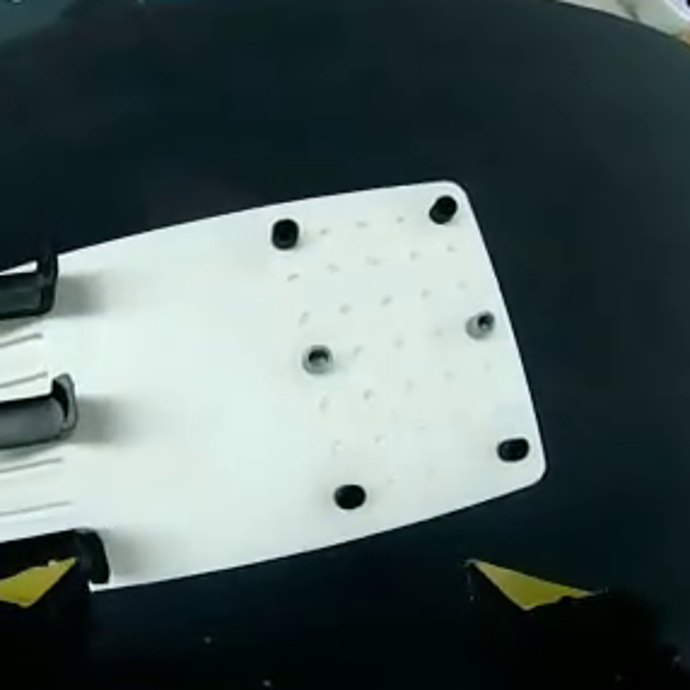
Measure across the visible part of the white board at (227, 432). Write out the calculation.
Actual span ≈ 15.7 cm
Edges: (181, 225), (255, 559)
Span in the image = sqrt((255 - 181)^2 + (559 - 225)^2) = 342 px
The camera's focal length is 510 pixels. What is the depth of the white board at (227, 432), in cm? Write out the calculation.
Depth = focal length * actual span / span in the image = 510 * 15.7 / 342 = 23.4 cm
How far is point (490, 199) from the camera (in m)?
0.25
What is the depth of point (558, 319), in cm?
24.0
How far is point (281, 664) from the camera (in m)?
0.21
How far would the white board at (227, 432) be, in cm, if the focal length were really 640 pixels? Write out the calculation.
Depth = focal length * actual span / span in the image = 640 * 15.7 / 342 = 29.4 cm
